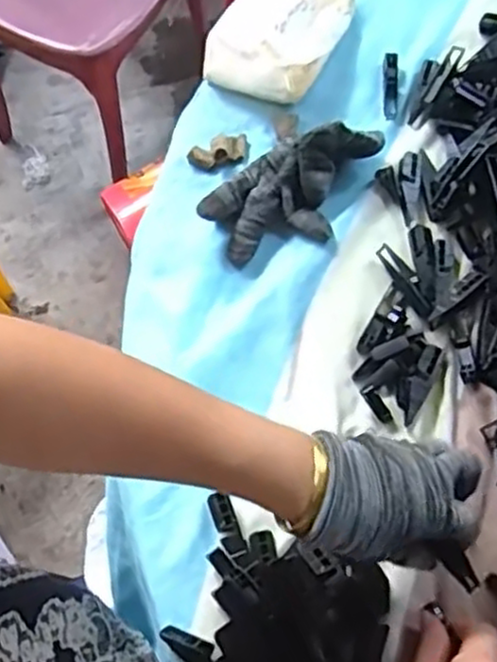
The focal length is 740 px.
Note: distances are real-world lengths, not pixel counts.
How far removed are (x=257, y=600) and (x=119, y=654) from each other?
93mm

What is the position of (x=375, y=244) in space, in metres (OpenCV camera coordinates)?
(0.107, -0.073, 0.620)

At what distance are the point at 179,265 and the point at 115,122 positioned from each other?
909mm

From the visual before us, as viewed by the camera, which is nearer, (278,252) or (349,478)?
(349,478)

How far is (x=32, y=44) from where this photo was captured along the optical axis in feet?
4.260

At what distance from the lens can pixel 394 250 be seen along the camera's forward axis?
2.009ft

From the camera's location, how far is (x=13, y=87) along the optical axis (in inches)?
71.34

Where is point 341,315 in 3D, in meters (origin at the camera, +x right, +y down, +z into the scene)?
(0.074, -0.012, 0.586)

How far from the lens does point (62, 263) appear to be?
5.185 ft

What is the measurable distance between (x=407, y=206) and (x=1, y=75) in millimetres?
1512

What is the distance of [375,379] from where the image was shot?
1.836ft

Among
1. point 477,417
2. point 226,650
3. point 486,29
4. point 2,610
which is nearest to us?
point 2,610

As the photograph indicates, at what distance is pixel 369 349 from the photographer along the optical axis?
56.7cm

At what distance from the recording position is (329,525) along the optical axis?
1.344 ft

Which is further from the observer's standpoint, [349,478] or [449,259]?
[449,259]

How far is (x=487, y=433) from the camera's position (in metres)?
0.542

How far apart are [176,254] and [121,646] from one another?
30.6 centimetres

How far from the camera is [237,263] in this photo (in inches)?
23.91

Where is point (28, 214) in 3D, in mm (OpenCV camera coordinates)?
(-494, -262, 1673)

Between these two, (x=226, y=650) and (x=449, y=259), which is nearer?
(x=226, y=650)

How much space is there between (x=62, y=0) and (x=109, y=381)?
1194mm

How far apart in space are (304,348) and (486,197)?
20.4 cm

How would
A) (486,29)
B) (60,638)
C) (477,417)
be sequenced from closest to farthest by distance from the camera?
(60,638) < (477,417) < (486,29)
